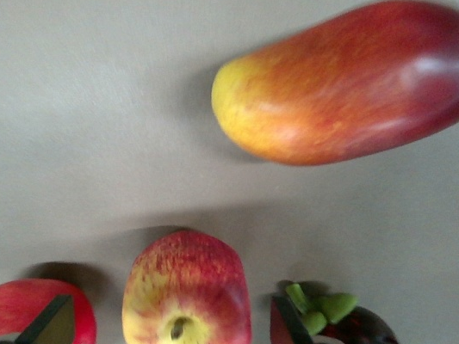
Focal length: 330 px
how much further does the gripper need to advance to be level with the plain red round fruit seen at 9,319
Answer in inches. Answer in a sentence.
The forward distance from the fingertips along the tool axis to the plain red round fruit seen at 9,319 is 0.5 in.

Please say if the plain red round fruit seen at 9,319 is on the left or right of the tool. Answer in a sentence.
To center on the plain red round fruit seen at 9,319, the arm must translate left.

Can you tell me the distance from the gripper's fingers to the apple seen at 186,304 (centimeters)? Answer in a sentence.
Distance from the claw tips to the apple seen at 186,304 is estimated at 1.2 cm.

